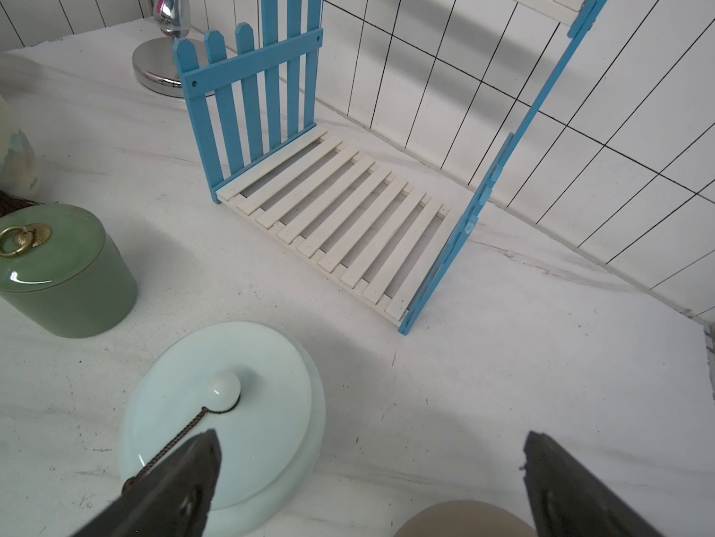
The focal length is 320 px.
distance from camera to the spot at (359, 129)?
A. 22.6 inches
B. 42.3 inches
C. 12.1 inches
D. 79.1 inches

A

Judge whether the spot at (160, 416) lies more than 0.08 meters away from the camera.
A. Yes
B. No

A

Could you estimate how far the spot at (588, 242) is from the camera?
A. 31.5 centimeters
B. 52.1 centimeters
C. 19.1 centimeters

B

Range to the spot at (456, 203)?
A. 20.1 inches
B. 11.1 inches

A

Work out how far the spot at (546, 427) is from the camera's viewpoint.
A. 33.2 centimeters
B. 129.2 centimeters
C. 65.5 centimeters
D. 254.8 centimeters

A

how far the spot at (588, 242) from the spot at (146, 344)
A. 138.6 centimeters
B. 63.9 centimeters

B

